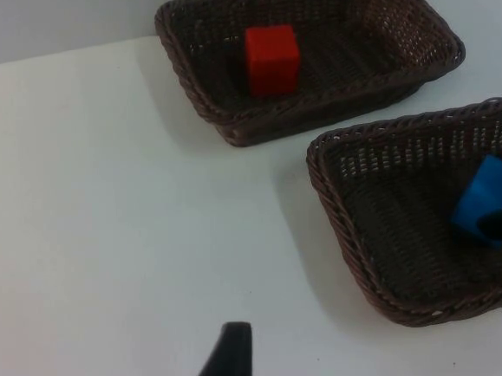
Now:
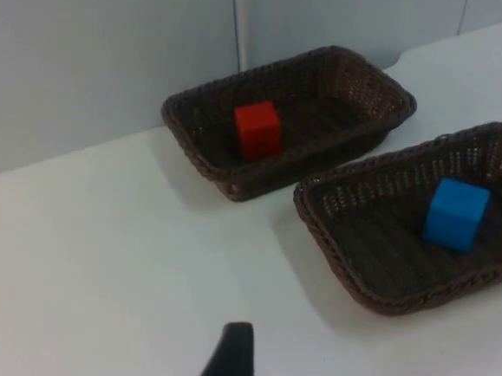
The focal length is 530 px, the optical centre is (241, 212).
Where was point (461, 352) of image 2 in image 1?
[476, 365]
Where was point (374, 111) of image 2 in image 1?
[411, 52]
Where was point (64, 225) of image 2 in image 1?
[26, 150]
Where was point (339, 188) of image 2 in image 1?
[361, 149]
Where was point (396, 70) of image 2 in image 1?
[439, 0]
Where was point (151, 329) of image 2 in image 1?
[120, 296]
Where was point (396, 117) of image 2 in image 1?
[441, 67]
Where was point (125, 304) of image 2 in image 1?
[92, 261]
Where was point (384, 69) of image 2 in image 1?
out of view
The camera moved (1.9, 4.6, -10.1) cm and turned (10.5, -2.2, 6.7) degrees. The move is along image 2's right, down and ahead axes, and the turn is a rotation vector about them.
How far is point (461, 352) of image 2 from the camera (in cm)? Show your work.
Same point in image 1: (476, 365)
Lens distortion: small
With the camera's turn undone = (476, 365) rotated by (-10.5, 2.2, -6.7) degrees = (542, 448)
Shift in y = 448 - 352 = 96 px
Pixels from centre = 448 - 212 = 236 px
Depth = (focal length × move down - pixels from centre × move ahead) / shift = (530 × 4.6 - 236 × (-10.1)) / 96 = (2438 - (-2383.6)) / 96 = 4821.6 / 96 = 50.2 cm
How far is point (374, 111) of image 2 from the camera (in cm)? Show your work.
Same point in image 1: (411, 52)
Lens distortion: small
With the camera's turn undone = (411, 52) rotated by (-10.5, 2.2, -6.7) degrees = (413, 133)
Shift in x = 413 - 374 = 39 px
Pixels from centre = 413 - 241 = 172 px
Depth = (focal length × move right - pixels from centre × move ahead) / shift = (530 × 1.9 - 172 × (-10.1)) / 39 = (1007 - (-1737.2)) / 39 = 2744.2 / 39 = 70.4 cm
